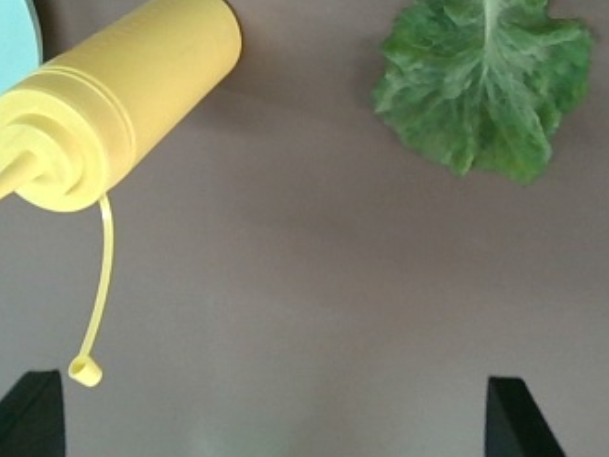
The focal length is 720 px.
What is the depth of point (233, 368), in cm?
58.0
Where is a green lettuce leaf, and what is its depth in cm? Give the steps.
Position in the image: (483, 75)
Edges: (415, 1), (585, 88)
Apparent size = sqrt((585 - 415)^2 + (88 - 1)^2) = 191 px
True size: about 10.7 cm
Depth = focal length * true size / apparent size = 720 * 10.7 / 191 = 40.3 cm
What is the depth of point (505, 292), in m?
0.480
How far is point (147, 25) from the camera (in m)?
0.376
